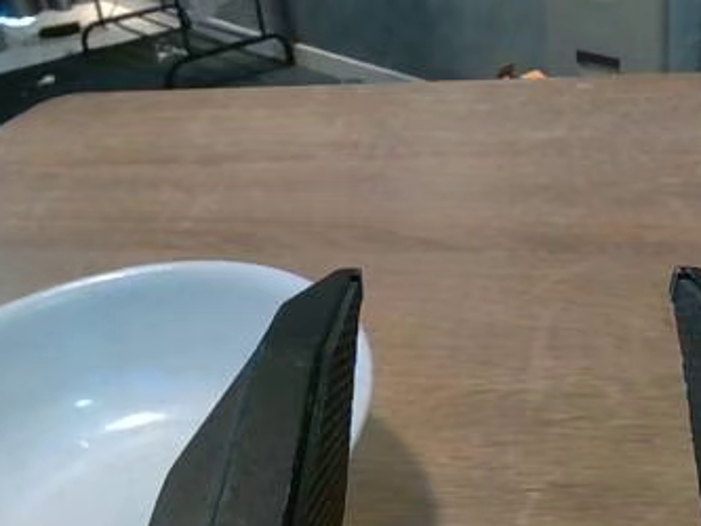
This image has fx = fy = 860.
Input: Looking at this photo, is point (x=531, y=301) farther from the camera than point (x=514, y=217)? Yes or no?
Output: No.
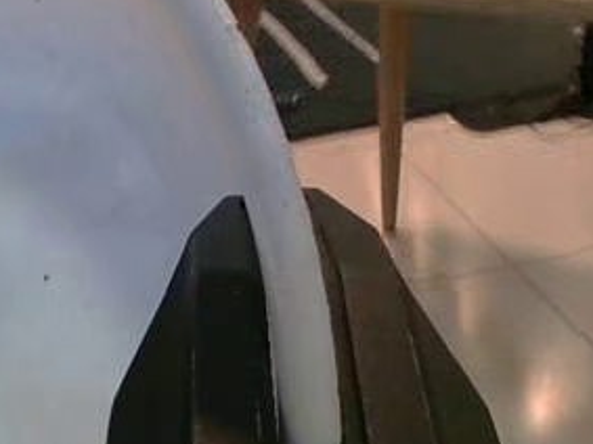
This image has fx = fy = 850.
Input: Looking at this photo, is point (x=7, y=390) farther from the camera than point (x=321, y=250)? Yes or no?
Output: Yes.
